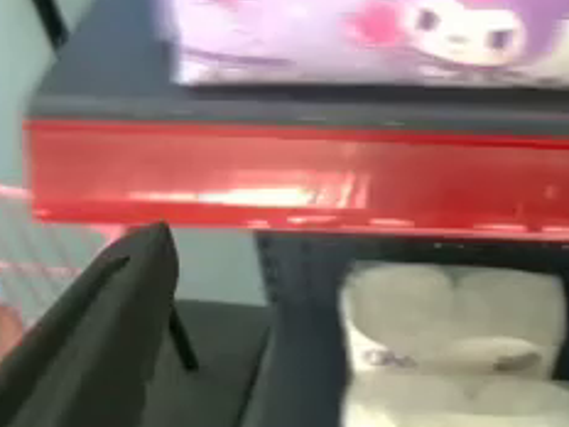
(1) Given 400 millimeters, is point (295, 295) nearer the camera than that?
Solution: no
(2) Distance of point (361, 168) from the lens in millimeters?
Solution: 296
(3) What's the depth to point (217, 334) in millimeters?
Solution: 1367
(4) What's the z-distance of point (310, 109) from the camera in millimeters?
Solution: 298
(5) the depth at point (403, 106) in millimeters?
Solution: 292
